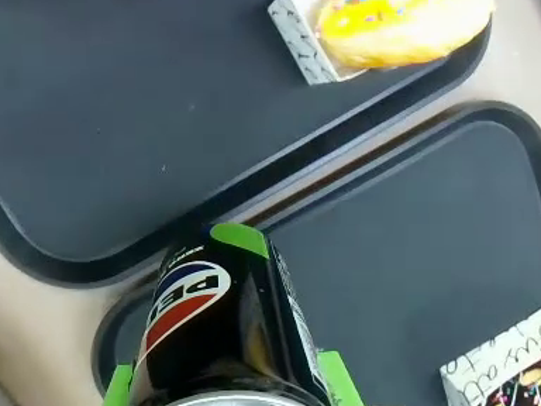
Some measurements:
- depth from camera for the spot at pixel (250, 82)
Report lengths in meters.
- about 0.29 meters
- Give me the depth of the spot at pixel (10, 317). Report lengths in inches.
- about 11 inches
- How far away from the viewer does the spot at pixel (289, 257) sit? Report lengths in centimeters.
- about 31 centimeters
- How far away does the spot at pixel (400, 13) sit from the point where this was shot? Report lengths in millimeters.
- about 205 millimeters
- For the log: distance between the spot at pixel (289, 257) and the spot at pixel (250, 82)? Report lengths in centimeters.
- about 11 centimeters
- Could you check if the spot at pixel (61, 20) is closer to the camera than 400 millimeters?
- yes
